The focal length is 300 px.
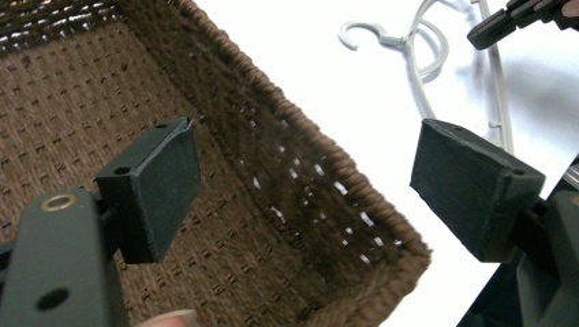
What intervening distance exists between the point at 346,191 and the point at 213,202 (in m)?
0.134

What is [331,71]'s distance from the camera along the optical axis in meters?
0.334

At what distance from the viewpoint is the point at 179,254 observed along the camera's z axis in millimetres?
208

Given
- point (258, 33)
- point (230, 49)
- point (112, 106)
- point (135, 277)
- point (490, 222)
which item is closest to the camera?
point (490, 222)

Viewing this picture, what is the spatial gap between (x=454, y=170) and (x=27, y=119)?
0.317 metres

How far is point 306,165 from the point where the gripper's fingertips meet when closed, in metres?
0.043

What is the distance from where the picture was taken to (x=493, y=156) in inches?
3.02

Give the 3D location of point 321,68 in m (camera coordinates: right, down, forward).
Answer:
(0.036, -0.107, 0.334)

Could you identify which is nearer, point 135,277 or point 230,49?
point 230,49

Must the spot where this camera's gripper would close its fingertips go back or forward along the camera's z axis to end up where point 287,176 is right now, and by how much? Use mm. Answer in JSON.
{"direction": "forward", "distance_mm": 70}

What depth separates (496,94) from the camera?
349 mm

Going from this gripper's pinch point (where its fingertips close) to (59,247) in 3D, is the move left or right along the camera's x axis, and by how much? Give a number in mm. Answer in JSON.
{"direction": "left", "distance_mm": 49}

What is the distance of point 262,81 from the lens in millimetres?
146

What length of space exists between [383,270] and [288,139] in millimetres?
75

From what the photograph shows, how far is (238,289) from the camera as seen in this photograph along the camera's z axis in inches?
7.96

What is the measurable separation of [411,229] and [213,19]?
1.127 ft

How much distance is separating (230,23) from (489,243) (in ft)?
1.177

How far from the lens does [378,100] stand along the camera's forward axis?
1.046 ft

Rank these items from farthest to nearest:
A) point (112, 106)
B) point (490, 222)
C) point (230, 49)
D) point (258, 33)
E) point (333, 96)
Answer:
point (258, 33) → point (333, 96) → point (112, 106) → point (230, 49) → point (490, 222)

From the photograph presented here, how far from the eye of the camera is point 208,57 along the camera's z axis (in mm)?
186

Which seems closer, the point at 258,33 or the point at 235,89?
the point at 235,89

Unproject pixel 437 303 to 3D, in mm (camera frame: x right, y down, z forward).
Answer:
(109, 103, 217)

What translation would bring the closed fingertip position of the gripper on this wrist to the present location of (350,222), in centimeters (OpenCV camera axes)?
(2.4, 3.3, 3.2)

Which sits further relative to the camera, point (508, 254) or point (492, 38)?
point (492, 38)

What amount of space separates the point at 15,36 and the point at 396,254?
385 millimetres

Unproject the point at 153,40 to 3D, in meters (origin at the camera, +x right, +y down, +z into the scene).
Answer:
(-0.128, -0.117, 0.278)

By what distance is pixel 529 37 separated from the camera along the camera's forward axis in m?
0.430
